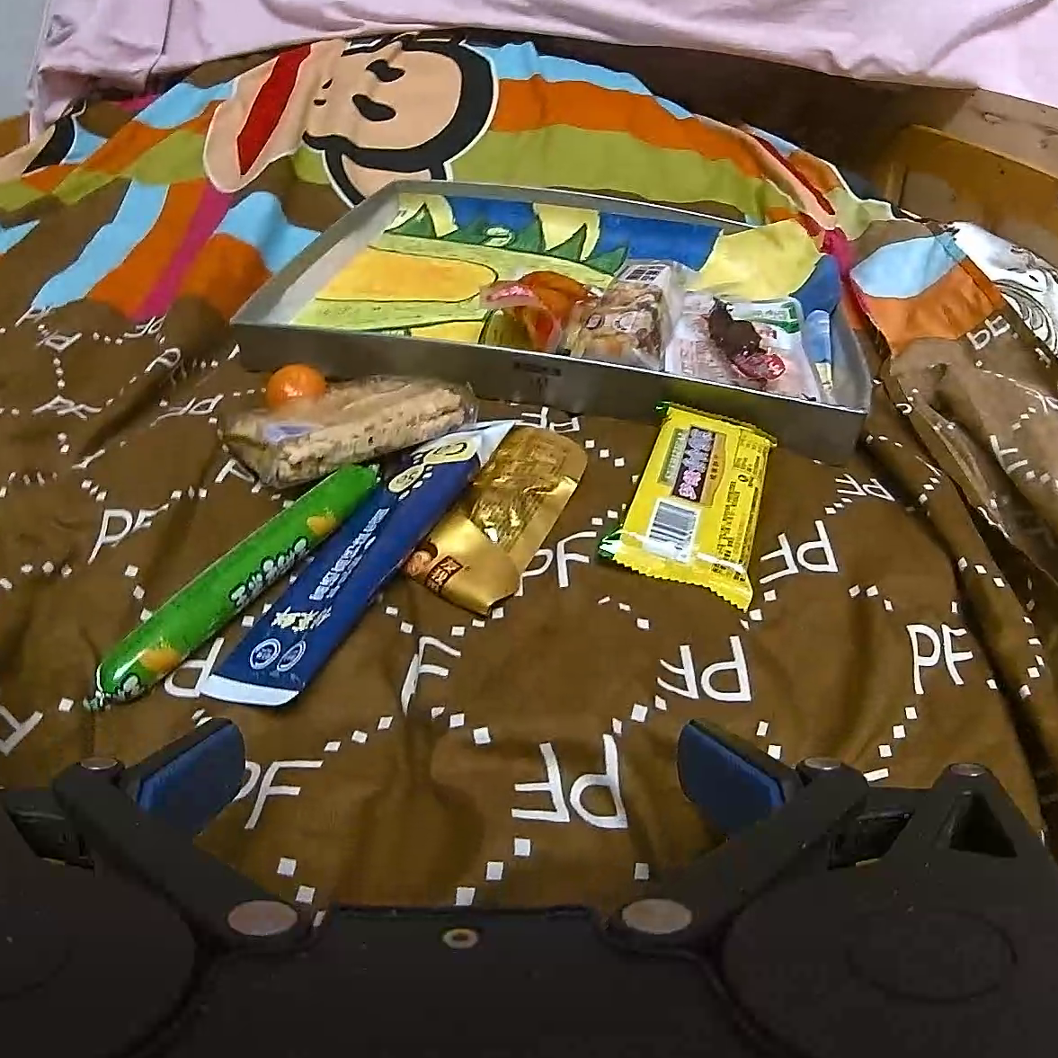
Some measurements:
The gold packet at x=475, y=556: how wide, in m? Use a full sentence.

The estimated width of the gold packet at x=475, y=556 is 0.037 metres.

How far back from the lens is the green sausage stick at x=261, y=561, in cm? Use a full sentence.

Relative to the camera, the green sausage stick at x=261, y=561 sits at a depth of 22.8 centimetres.

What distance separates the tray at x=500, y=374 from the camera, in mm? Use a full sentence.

Relative to the camera, the tray at x=500, y=374 sits at a depth of 323 millimetres.

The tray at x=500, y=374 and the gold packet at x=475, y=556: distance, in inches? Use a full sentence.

Measured in 3D, the distance from the tray at x=500, y=374 to the gold packet at x=475, y=556 is 4.9 inches.

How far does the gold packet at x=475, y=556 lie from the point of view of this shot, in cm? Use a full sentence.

The distance from the camera to the gold packet at x=475, y=556 is 23.8 centimetres.

